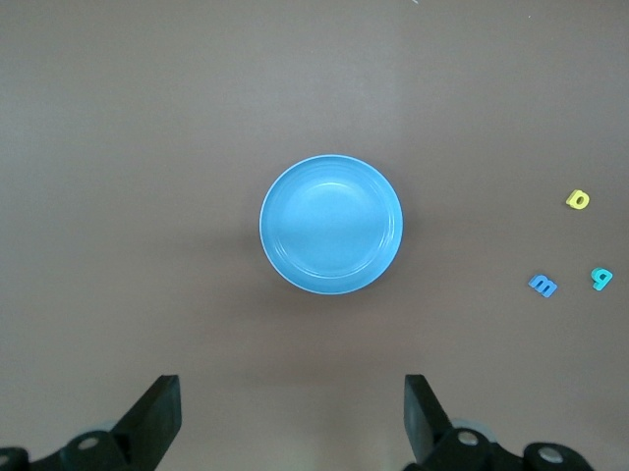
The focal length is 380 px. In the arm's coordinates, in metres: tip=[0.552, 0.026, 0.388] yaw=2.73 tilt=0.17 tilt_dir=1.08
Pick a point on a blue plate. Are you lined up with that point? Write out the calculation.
Blue plate: pixel (330, 225)
Going straight down, the gripper lands at: (313, 215)
Offset right in the image ≈ 0.025 m
Offset up in the image ≈ -0.015 m
Image right, in the arm's axes = (cos(yaw), sin(yaw)) = (cos(2.73), sin(2.73)) = (-0.916, 0.400)
Image up, in the arm's axes = (-sin(yaw), cos(yaw)) = (-0.400, -0.916)
Move = offset right * image right + offset up * image up = 0.025 * (-0.916, 0.400) + (-0.015) * (-0.400, -0.916) = (-0.017, 0.024) m
New position = tip + move = (0.552, 0.026) + (-0.017, 0.024) = (0.535, 0.050) m
Distance to move = sqrt((-0.017)^2 + 0.024^2) = 0.029 m
Lined up (within 0.02 m)? 0.029 >= 0.02, so no
